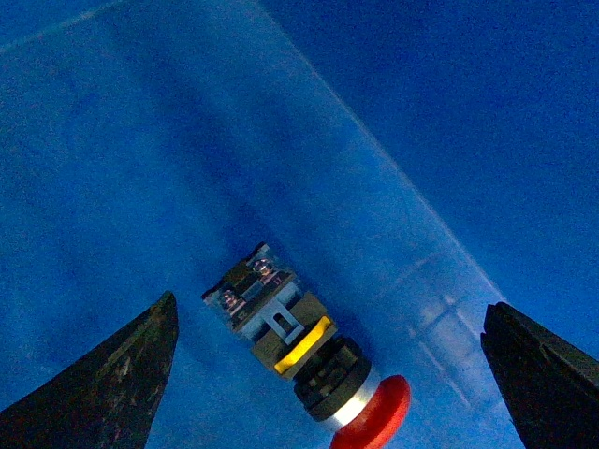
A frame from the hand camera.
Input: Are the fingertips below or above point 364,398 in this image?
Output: In the image, the fingertips are above point 364,398.
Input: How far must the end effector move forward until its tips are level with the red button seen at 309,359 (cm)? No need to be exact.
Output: The red button seen at 309,359: 2 centimeters.
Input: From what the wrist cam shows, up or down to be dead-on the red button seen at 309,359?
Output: Needs to go down.
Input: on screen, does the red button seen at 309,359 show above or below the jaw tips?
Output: The red button seen at 309,359 appears below the jaw tips in the shot.
